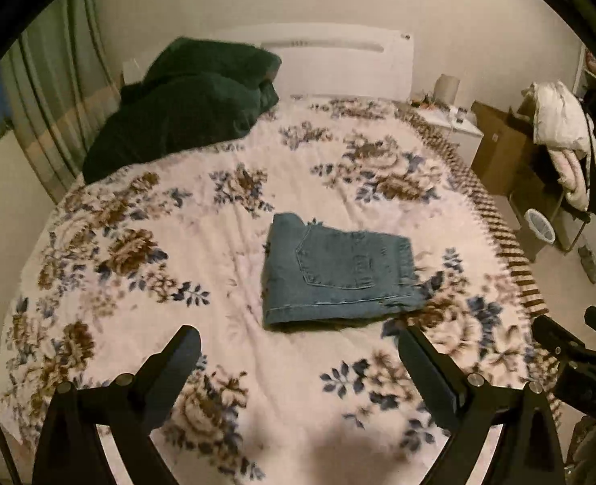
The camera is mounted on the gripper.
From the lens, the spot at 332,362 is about 38.3 cm away.
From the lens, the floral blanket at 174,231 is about 58.3 cm away.
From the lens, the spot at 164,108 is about 78.9 cm away.
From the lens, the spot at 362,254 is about 48.1 cm away.
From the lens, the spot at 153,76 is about 89.3 cm away.
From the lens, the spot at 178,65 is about 87.5 cm away.
